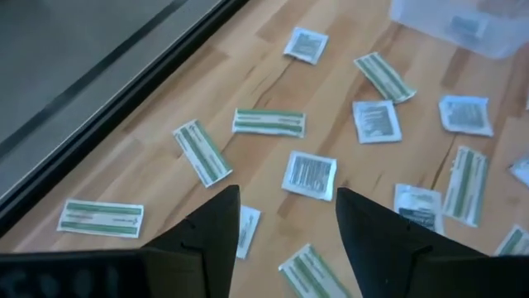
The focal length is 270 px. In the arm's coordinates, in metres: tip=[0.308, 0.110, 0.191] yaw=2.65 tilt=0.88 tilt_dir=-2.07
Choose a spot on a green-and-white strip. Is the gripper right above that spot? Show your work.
Green-and-white strip: at (212, 166)
Spot straight below the gripper: (276, 263)
Gap right in the image ≈ -0.074 m
Gap up in the image ≈ 0.104 m
Image right, in the arm's axes = (cos(yaw), sin(yaw)) = (cos(2.65), sin(2.65)) = (-0.882, 0.472)
Image up, in the arm's axes = (-sin(yaw), cos(yaw)) = (-0.472, -0.882)
Move = gap right × image right + gap up × image up = -0.074 × (-0.882, 0.472) + 0.104 × (-0.472, -0.882) = (0.016, -0.127) m
New position = tip + move = (0.308, 0.110) + (0.016, -0.127) = (0.324, -0.017) m
Length of the move = √(0.016² + (-0.127)²) = 0.128 m
Lined up (within 0.02 m)? 0.128 ≥ 0.02, so no
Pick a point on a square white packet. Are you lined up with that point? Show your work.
Square white packet: at (374, 112)
Spot straight below the gripper: (276, 263)
Gap right in the image ≈ 0.125 m
Gap up in the image ≈ 0.173 m
Image right, in the arm's axes = (cos(yaw), sin(yaw)) = (cos(2.65), sin(2.65)) = (-0.882, 0.472)
Image up, in the arm's axes = (-sin(yaw), cos(yaw)) = (-0.472, -0.882)
Move = gap right × image right + gap up × image up = 0.125 × (-0.882, 0.472) + 0.173 × (-0.472, -0.882) = (-0.192, -0.094) m
New position = tip + move = (0.308, 0.110) + (-0.192, -0.094) = (0.116, 0.016) m
Length of the move = √((-0.192)² + (-0.094)²) = 0.214 m
Lined up (within 0.02 m)? 0.214 ≥ 0.02, so no
